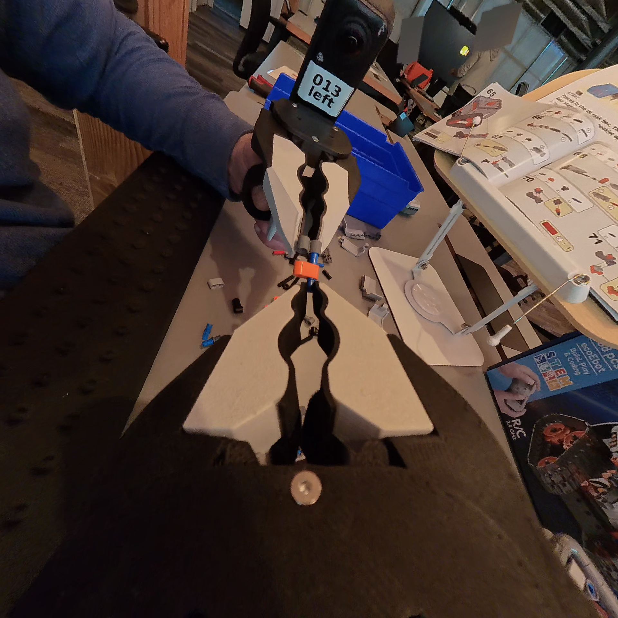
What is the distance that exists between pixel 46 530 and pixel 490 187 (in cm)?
45.3

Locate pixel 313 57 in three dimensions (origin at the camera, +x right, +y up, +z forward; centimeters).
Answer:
(0.3, 18.6, 19.2)

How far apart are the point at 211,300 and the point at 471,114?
0.446m

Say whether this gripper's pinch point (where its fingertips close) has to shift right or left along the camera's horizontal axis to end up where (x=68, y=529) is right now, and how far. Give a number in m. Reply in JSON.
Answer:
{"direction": "left", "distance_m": 0.126}

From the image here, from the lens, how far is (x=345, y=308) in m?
0.109

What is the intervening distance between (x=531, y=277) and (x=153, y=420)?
35.5 centimetres

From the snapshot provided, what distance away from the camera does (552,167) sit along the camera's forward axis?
11.56 inches

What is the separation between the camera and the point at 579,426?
280mm

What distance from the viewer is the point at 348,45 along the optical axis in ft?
0.593

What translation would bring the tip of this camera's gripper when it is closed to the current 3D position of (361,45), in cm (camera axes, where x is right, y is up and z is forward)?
(3.6, 16.7, 2.6)

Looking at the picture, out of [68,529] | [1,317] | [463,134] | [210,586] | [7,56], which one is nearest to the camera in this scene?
[210,586]

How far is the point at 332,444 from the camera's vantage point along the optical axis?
221 millimetres

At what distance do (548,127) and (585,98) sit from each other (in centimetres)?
8.2

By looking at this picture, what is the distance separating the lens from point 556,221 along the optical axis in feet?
0.880

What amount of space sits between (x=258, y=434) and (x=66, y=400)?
165 millimetres

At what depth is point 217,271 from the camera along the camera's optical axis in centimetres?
28.9

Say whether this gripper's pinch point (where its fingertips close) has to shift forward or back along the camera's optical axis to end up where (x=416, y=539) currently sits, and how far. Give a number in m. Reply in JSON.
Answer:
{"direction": "back", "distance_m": 0.109}

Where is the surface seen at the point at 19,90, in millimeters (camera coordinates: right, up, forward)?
(-1561, 1178, 1396)

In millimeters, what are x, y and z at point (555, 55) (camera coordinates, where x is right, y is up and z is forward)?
(4613, 4734, 4848)

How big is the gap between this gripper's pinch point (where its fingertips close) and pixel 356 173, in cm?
12.7

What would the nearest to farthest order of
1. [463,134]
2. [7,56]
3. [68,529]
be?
[68,529] < [7,56] < [463,134]

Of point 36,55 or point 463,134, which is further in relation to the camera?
point 463,134

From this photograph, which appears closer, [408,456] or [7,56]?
[408,456]

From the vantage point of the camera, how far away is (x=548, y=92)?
343 mm

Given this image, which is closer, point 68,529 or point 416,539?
point 416,539

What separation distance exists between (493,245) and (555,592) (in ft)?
9.940

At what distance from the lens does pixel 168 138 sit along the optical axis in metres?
0.291
